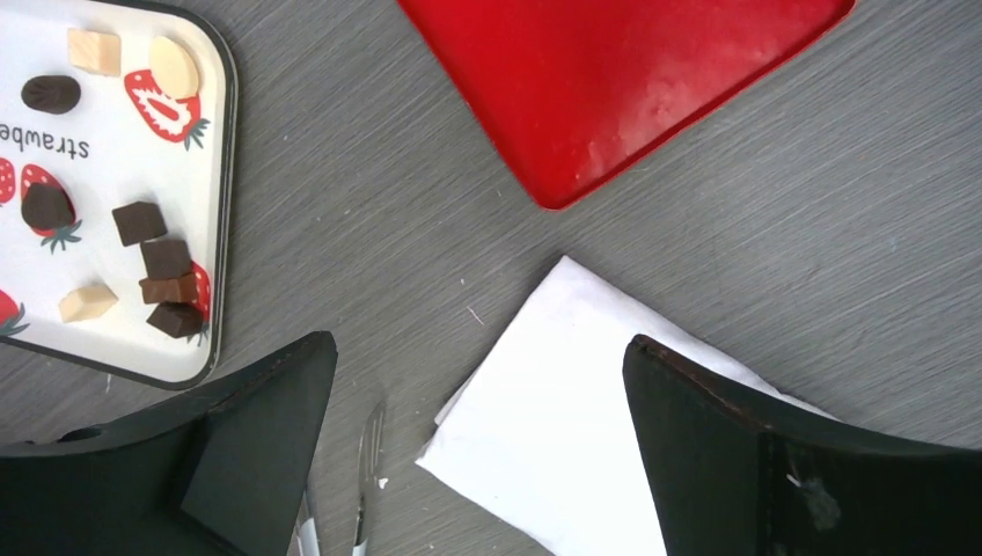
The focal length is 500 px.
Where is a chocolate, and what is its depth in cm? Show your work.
Pixel: (141, 222)
Opposite edges: (118, 229), (161, 214)
Apparent size = √((161 − 118)² + (229 − 214)²) = 46 px
True size ≈ 3.1 cm
Distance from the camera = focal length × true size ÷ apparent size = 500 × 3.1 ÷ 46 = 33.7 cm
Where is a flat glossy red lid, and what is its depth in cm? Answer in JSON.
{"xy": [627, 81], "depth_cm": 28.9}
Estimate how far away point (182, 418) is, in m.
0.084
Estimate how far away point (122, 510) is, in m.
0.064
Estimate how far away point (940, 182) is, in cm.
27.6
